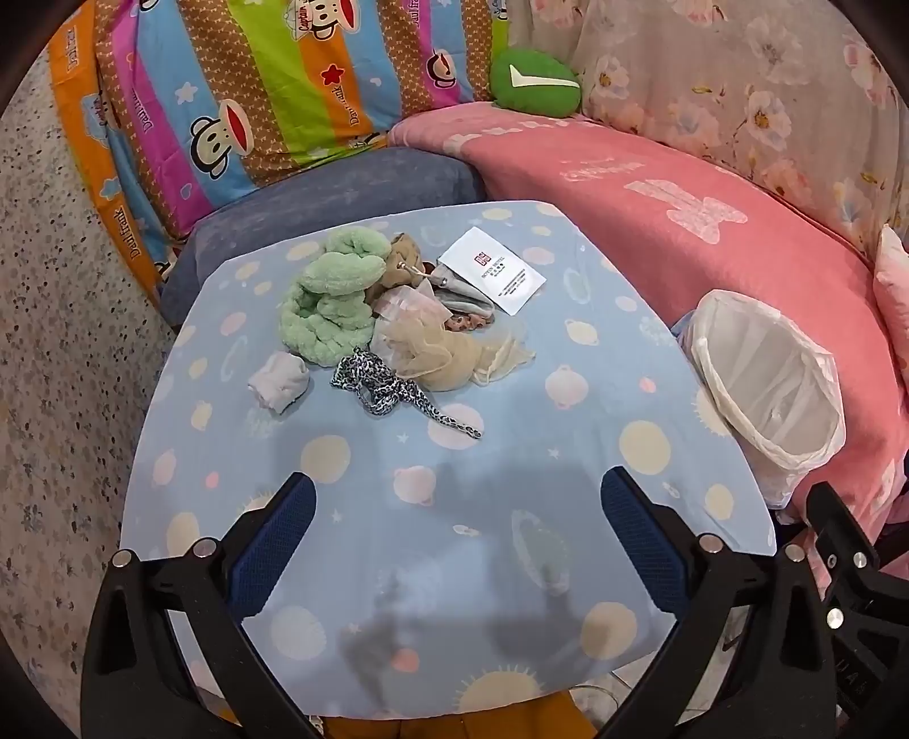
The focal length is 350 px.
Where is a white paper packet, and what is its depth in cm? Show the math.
Pixel: (493, 270)
Endpoints: (454, 241), (530, 298)
Size in pixels = sqrt((530 - 454)^2 + (298 - 241)^2) = 95 px
Physical size: about 11.4 cm
Depth = focal length * physical size / size in pixels = 350 * 11.4 / 95 = 42.0 cm
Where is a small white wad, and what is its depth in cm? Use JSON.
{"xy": [279, 381], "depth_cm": 30.8}
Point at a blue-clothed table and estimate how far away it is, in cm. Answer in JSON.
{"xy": [511, 512], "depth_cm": 25.2}
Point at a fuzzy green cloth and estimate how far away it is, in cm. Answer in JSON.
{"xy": [330, 302], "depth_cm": 33.1}
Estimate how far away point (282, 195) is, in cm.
77.5
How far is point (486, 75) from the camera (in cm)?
98.1
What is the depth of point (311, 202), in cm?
70.1
